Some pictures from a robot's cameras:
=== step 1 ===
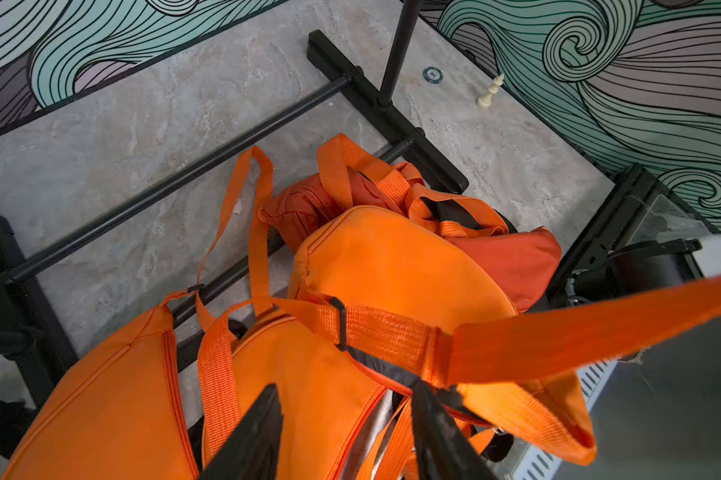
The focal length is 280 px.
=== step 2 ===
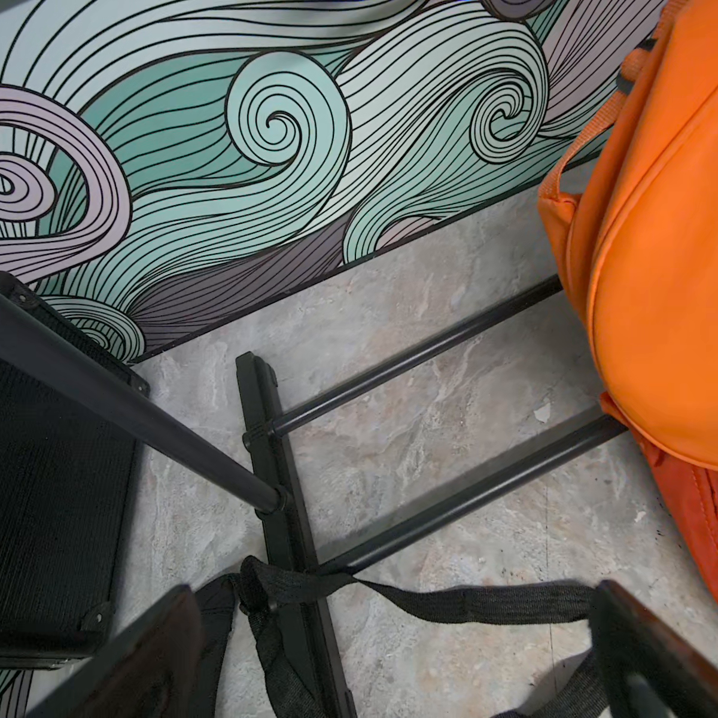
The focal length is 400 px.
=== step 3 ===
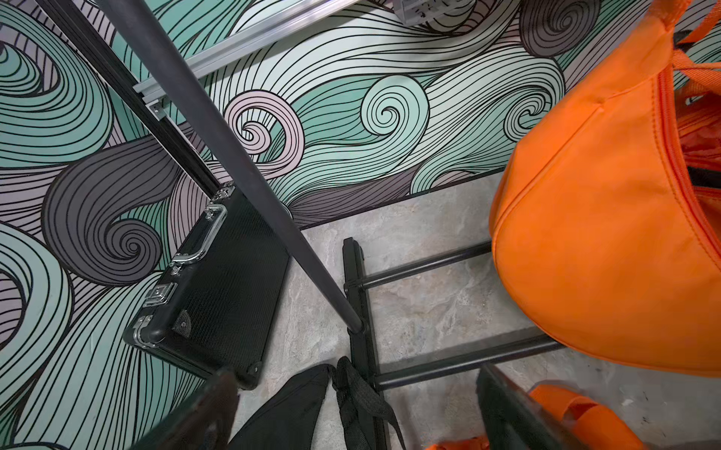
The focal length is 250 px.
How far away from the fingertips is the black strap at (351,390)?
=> About 29.9 cm from the black strap at (351,390).
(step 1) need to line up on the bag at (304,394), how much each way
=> Approximately 4.1 cm to the left and 17.5 cm down.
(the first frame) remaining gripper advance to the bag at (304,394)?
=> 12.3 cm or so.
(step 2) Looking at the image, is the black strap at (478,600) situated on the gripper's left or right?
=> Confirmed: right.
